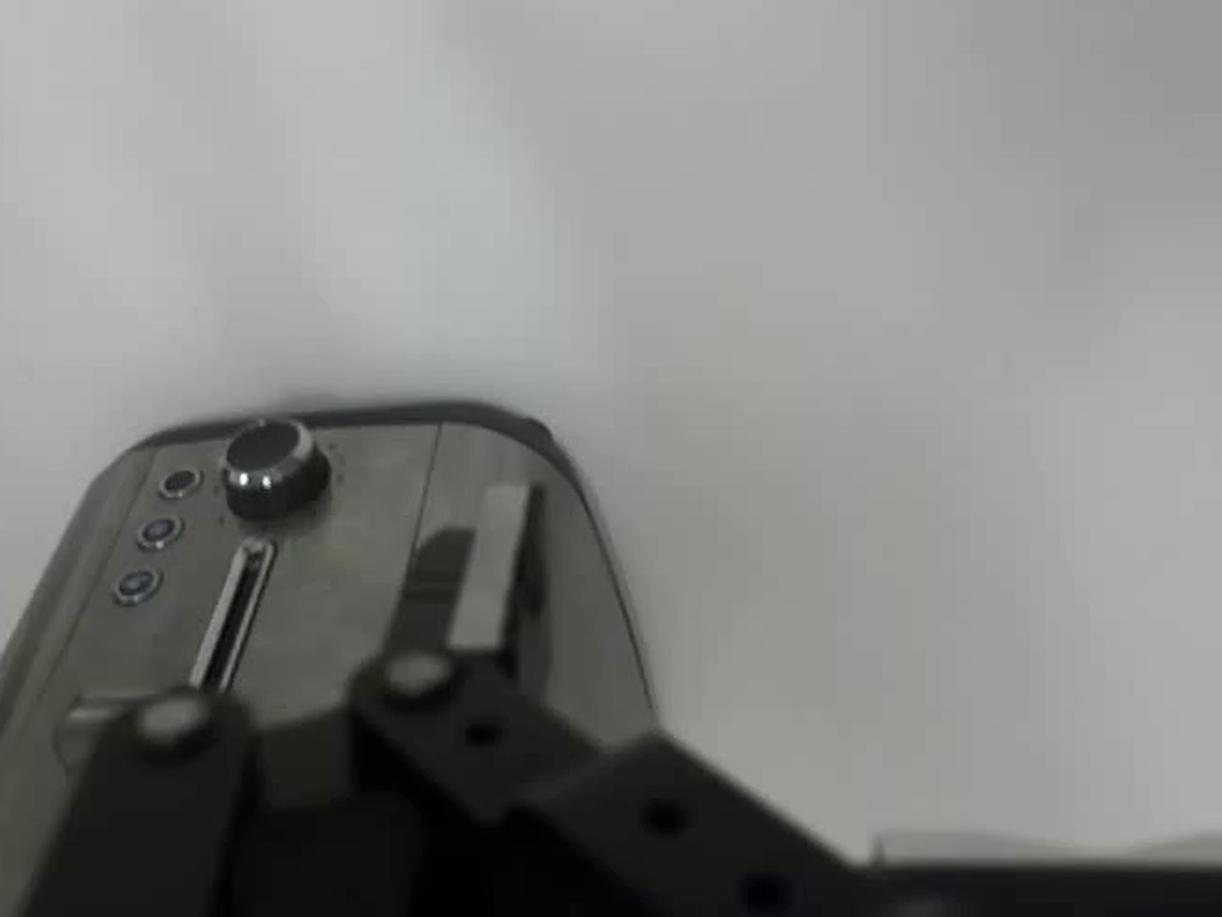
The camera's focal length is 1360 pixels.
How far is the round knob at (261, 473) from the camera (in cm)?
32.7
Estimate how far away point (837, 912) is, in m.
0.08
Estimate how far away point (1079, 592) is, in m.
0.40
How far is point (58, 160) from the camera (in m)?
0.35
